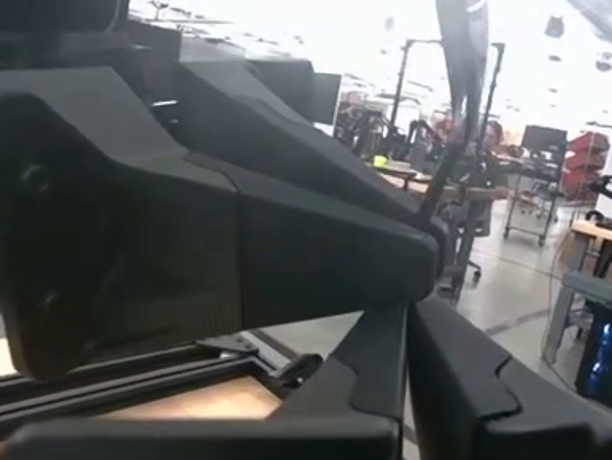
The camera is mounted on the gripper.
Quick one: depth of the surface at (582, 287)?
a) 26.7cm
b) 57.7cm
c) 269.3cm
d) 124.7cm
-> c) 269.3cm
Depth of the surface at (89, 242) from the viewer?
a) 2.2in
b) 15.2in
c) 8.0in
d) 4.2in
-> d) 4.2in
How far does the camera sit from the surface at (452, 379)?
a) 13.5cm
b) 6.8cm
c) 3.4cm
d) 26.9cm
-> b) 6.8cm
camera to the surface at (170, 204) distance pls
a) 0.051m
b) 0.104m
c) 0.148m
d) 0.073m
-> b) 0.104m
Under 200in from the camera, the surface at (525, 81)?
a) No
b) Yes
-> b) Yes
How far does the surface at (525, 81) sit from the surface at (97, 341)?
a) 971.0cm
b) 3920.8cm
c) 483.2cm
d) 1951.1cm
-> c) 483.2cm
